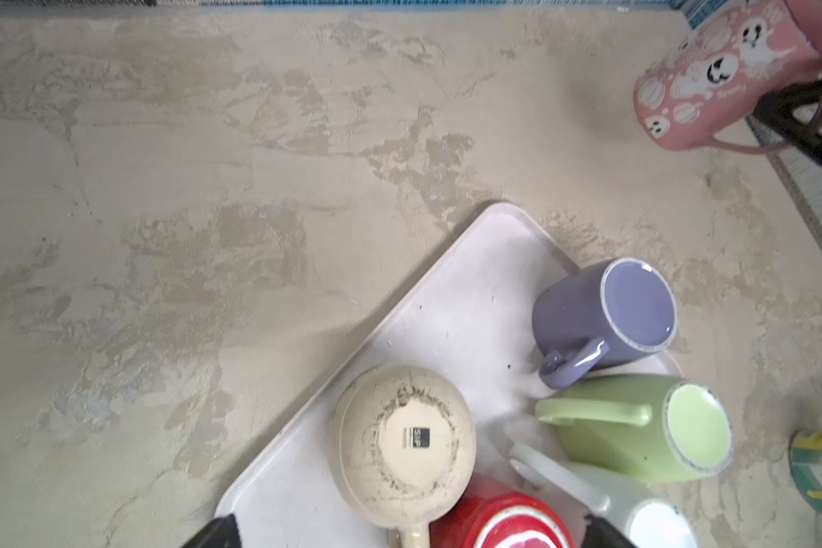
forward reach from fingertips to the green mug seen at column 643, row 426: 13cm
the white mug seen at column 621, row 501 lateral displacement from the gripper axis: 14cm right
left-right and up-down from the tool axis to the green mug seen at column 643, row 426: 17cm right, 10cm down
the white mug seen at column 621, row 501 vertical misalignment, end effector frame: 13cm down
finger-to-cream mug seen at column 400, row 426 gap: 13cm
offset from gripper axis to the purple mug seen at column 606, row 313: 15cm right, 5cm down
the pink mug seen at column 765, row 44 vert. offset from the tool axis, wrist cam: 12cm up
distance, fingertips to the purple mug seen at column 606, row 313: 24cm
